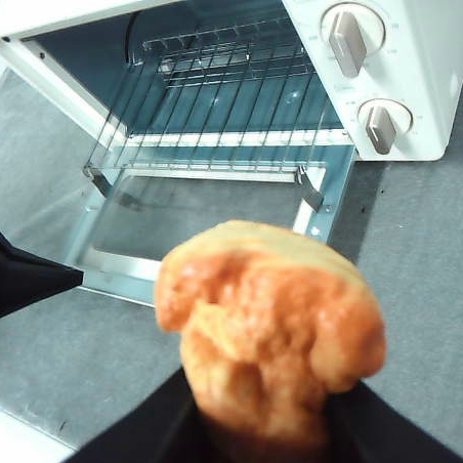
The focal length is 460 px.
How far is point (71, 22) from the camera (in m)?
0.329
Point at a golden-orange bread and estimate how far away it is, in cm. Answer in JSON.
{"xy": [267, 328], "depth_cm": 8.2}
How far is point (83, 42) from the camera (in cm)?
45.7
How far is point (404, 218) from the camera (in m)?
0.364
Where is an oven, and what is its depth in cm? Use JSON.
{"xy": [416, 61], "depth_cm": 26.5}
